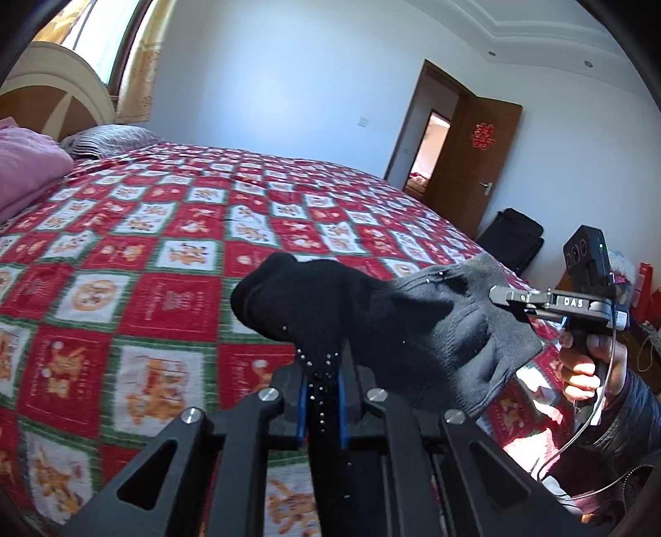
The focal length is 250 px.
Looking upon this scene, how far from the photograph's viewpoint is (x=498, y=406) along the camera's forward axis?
0.220 m

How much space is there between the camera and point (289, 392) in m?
0.082

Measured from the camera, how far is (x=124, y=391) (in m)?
0.130

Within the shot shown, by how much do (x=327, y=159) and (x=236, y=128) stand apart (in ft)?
3.098

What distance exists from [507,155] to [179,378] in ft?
9.896

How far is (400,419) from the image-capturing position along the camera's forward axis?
65 millimetres

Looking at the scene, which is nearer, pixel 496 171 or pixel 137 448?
pixel 137 448

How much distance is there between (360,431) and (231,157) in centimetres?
118.3

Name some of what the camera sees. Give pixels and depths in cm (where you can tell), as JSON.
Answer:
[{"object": "dark knit pants", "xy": [412, 326]}, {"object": "bed", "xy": [164, 256], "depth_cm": 27.0}]

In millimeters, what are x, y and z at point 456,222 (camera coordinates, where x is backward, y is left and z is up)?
(-2552, -1527, 677)

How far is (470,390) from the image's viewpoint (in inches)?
6.92

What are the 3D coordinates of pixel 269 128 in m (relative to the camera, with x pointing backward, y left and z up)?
(-1.962, 0.480, 1.394)

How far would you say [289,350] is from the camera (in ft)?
0.722

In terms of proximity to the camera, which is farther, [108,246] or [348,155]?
[348,155]

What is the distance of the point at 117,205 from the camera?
346 mm

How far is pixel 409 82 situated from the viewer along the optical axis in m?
1.922

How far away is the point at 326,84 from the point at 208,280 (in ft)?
7.876

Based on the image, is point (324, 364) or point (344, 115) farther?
point (344, 115)
